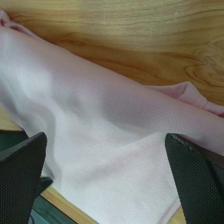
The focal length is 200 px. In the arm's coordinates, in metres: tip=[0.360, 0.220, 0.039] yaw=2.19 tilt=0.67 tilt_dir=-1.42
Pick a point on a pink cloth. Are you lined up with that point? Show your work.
Pink cloth: at (98, 126)
Spot straight below the gripper: (113, 127)
Error right in the image ~ -0.015 m
Error up in the image ~ -0.006 m
Image right, in the arm's axes = (cos(yaw), sin(yaw)) = (cos(2.19), sin(2.19)) = (-0.580, 0.814)
Image up, in the arm's axes = (-sin(yaw), cos(yaw)) = (-0.814, -0.580)
Move = error right * image right + error up * image up = -0.015 * (-0.580, 0.814) + (-0.006) * (-0.814, -0.580) = (0.014, -0.009) m
New position = tip + move = (0.360, 0.220) + (0.014, -0.009) = (0.374, 0.211) m
Distance to move = sqrt(0.014**2 + (-0.009)**2) = 0.017 m
Lined up (within 0.02 m)? 0.017 < 0.02, so yes
